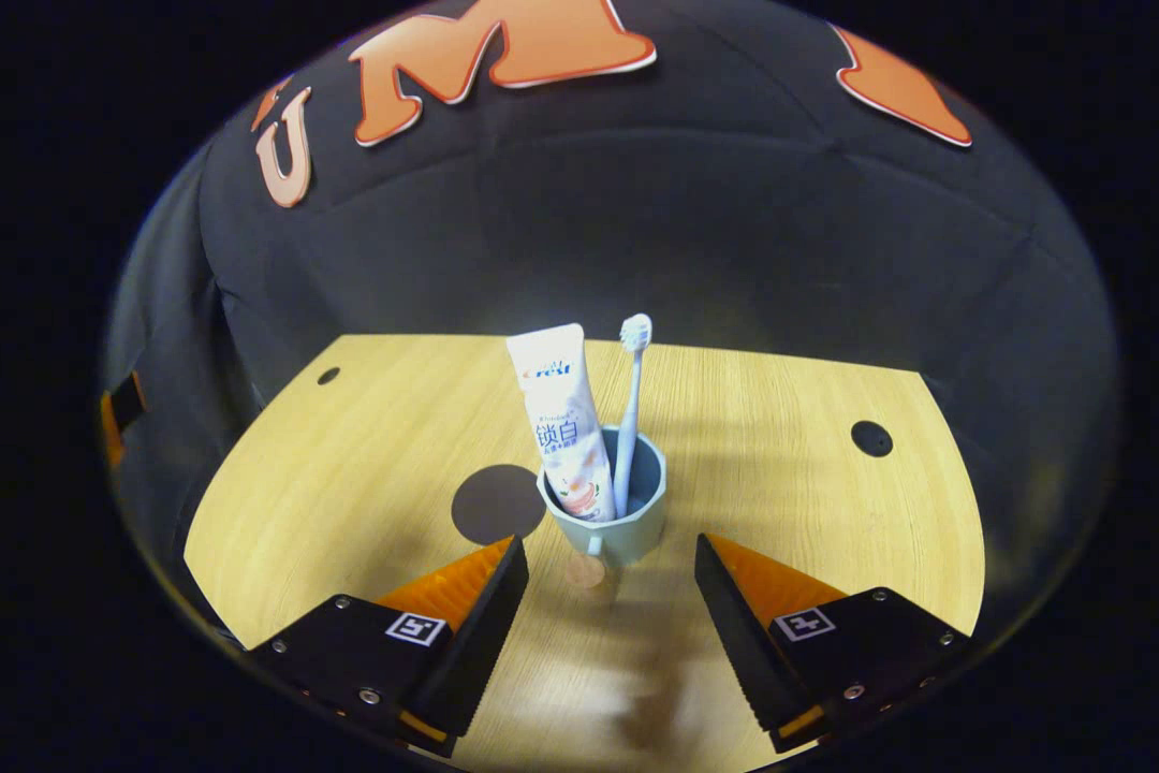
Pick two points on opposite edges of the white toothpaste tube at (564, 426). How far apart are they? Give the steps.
Real size ≈ 3.8 cm
Edge pixels: (531, 434), (597, 420)
Size in pixels = √((597 - 531)² + (434 - 420)²) = 67 px
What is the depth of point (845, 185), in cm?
19.3
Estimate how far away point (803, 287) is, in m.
0.309
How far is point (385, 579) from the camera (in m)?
0.229
